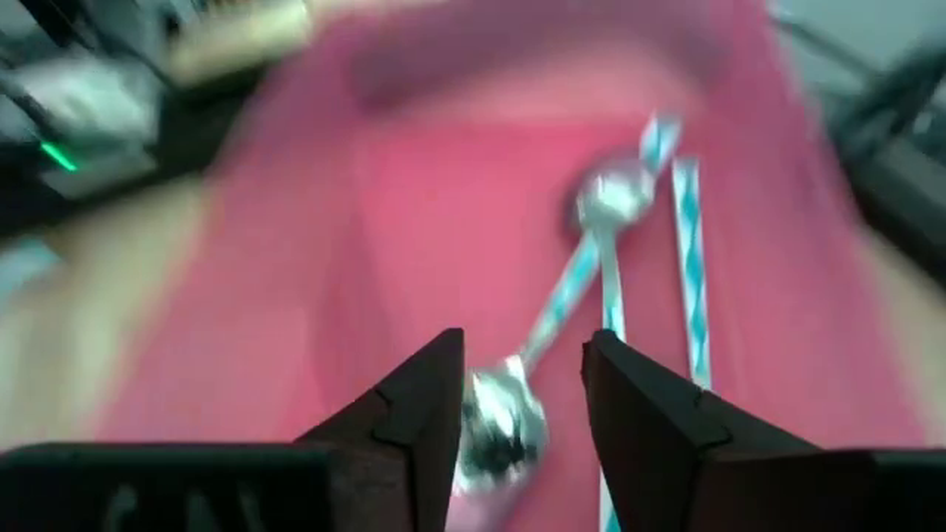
Question: You're trying to reach the red tray at pixel column 414, row 194. Move left or right?
Answer: left

Question: distance from camera to the red tray at pixel column 414, row 194? Roughly is fine.
Answer: ~9 inches

